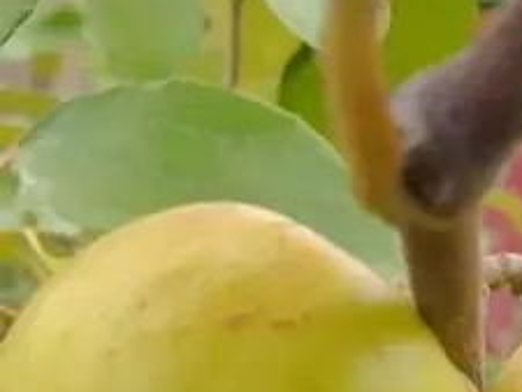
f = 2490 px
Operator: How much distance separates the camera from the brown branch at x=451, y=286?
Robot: About 20.8 centimeters
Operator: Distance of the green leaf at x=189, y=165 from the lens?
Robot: About 28.9 centimeters
